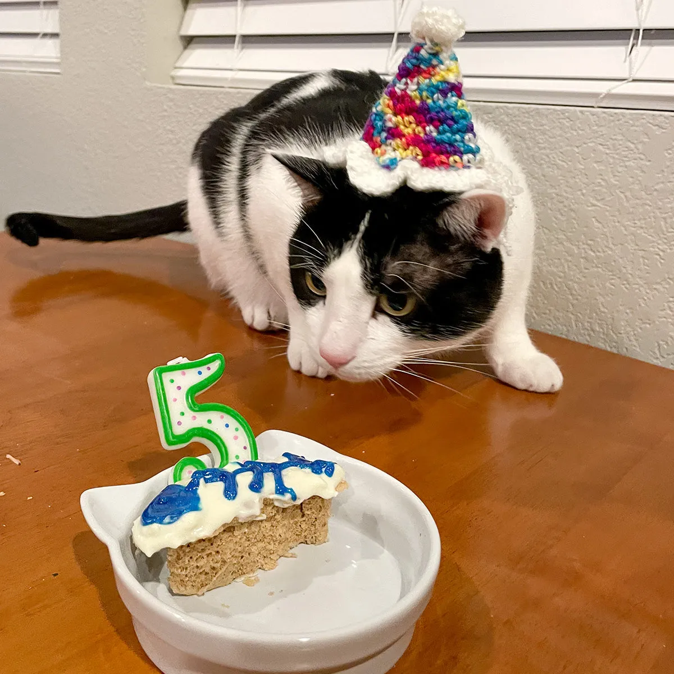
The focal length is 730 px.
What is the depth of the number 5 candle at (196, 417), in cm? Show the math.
Opposite edges: (186, 357), (217, 467)
Real size ≈ 4.0 cm
Size in pixels = √((217 − 186)² + (467 − 357)²) = 114 px
Depth = focal length × real size / size in pixels = 730 × 4.0 / 114 = 25.6 cm
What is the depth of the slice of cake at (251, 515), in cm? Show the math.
Opposite edges: (135, 546), (343, 471)
Real size ≈ 6.9 cm
Size in pixels = √((343 − 135)² + (546 − 471)²) = 221 px
Depth = focal length × real size / size in pixels = 730 × 6.9 / 221 = 22.8 cm
